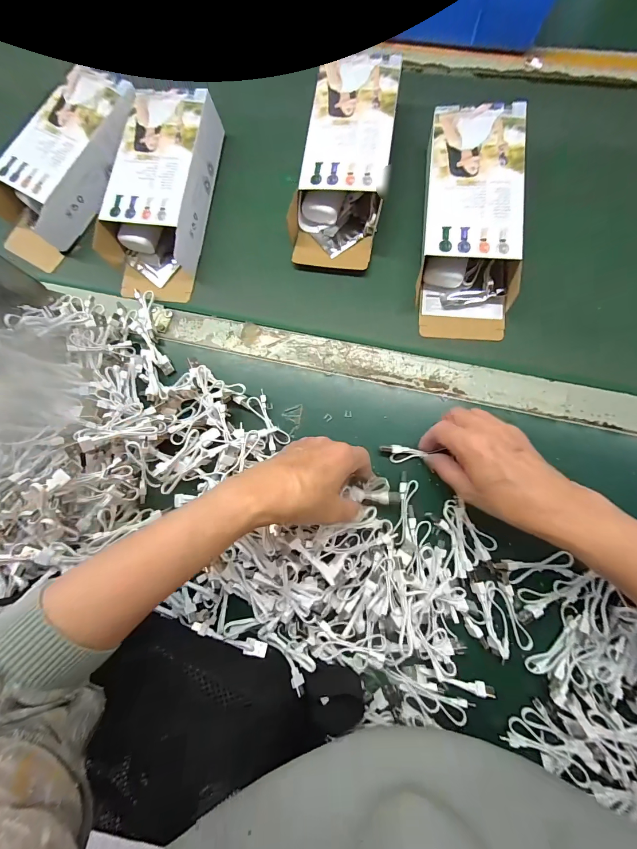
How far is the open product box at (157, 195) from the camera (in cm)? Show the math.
Edges: (175, 88), (132, 296)
True size ~ 26.2 cm
Size in the image = sqrt((175 - 132)**2 + (296 - 88)**2) = 212 px
Focal length ~ 330 px
Depth = focal length * true size / size in the image = 330 * 26.2 / 212 = 40.8 cm
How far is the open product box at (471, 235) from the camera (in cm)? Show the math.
Edges: (481, 104), (464, 340)
True size ~ 26.5 cm
Size in the image = sqrt((481 - 464)**2 + (340 - 104)**2) = 237 px
Depth = focal length * true size / size in the image = 330 * 26.5 / 237 = 36.9 cm
